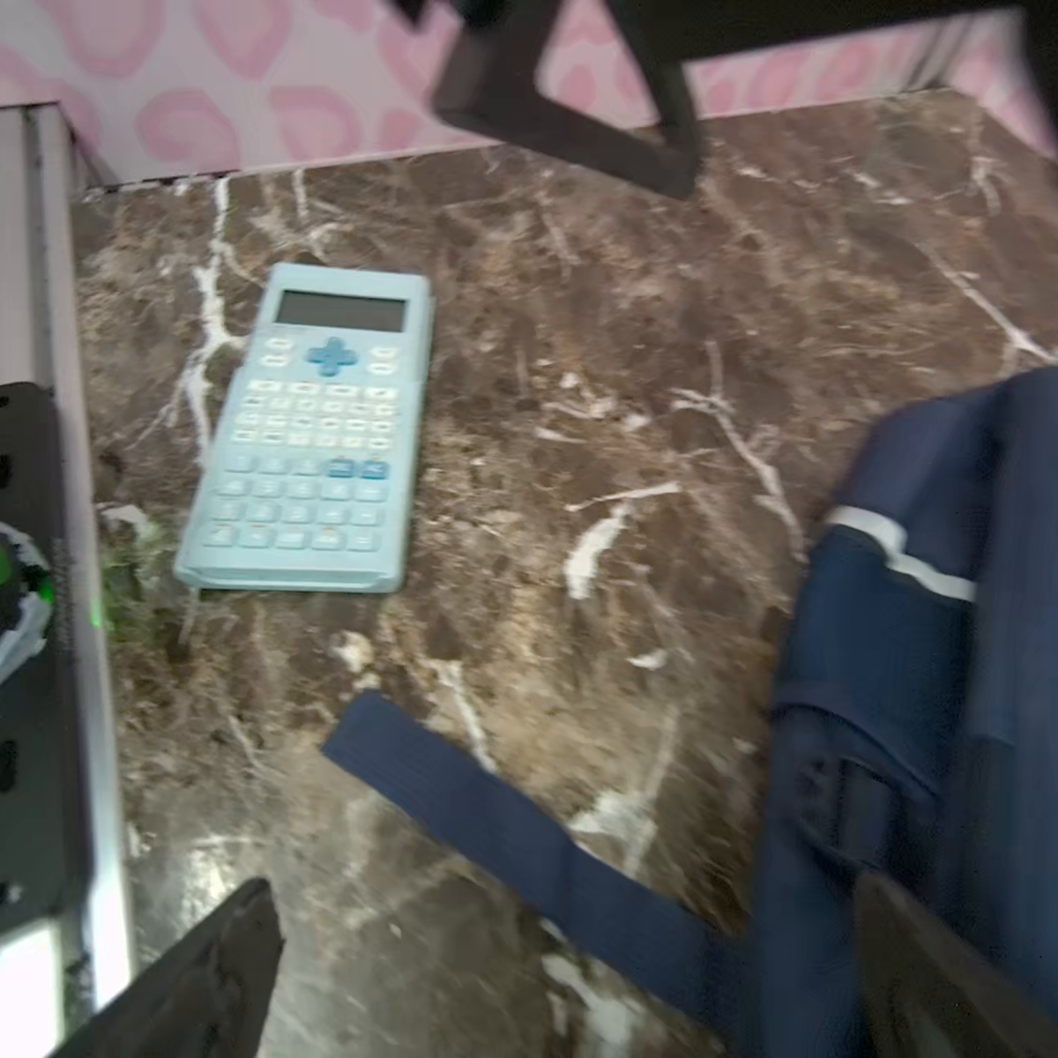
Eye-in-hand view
For the quickest grab of the calculator, should the gripper parked at the left or right edge of the picture be used? left
If the calculator must end up exactly halfway across the photo, which way does it travel, left or right? right
